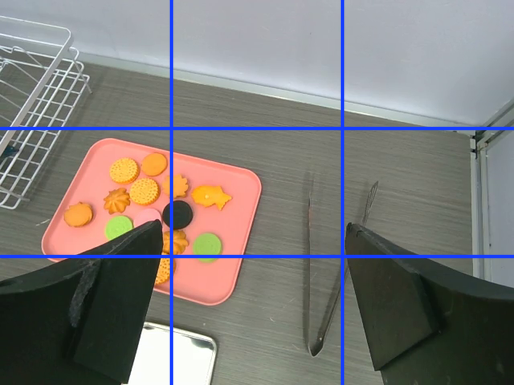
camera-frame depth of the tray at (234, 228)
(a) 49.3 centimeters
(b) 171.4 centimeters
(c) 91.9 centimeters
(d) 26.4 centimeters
a
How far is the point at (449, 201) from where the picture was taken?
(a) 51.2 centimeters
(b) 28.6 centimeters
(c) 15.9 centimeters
a
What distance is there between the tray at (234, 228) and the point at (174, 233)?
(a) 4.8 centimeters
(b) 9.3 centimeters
b
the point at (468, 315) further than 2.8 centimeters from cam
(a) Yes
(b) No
a
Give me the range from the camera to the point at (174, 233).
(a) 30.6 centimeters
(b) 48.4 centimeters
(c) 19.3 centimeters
b
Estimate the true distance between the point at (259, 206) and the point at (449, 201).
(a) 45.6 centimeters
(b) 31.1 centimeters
b
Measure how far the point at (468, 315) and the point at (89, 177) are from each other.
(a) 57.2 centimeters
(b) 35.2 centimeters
a
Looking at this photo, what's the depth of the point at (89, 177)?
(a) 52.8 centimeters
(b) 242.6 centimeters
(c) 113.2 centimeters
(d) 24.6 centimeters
a
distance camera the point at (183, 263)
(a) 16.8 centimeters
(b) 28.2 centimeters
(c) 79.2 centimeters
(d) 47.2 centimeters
d
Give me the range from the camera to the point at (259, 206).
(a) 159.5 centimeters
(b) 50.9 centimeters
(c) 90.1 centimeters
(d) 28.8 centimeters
b
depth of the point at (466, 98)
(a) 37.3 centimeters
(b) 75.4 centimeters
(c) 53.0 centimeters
c
